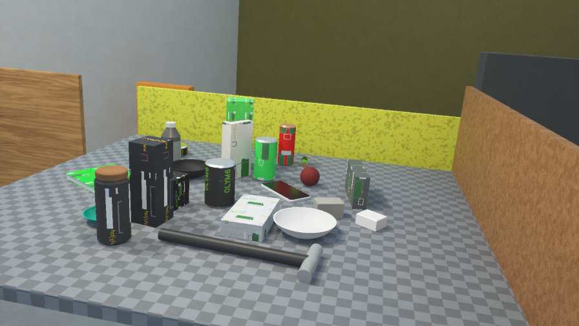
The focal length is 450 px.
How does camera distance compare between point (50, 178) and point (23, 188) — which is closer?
point (23, 188)

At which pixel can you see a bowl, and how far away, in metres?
[304, 222], 1.050 metres

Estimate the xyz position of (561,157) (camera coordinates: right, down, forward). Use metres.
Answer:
(0.412, -0.008, 0.689)

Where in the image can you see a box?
(151, 180)

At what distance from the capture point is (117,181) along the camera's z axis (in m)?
0.86

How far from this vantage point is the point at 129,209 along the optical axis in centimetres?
89.8

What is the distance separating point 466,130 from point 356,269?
0.75m

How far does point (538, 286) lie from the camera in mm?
715

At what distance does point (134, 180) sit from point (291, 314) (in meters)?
0.46

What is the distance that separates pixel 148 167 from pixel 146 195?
0.06 m

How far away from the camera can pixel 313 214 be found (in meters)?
1.06

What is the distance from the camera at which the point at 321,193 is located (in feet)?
4.14

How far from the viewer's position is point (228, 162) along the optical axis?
111.1 cm

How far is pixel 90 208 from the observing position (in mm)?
1012

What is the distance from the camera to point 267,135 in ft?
5.60

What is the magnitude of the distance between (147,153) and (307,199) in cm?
44.8

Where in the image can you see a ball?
(309, 176)

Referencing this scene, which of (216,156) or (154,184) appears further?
(216,156)

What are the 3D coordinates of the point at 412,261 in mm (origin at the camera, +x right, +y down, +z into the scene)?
(248, 198, 914)

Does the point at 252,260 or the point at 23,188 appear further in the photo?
the point at 23,188

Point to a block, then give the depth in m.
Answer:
(371,220), 1.042 m
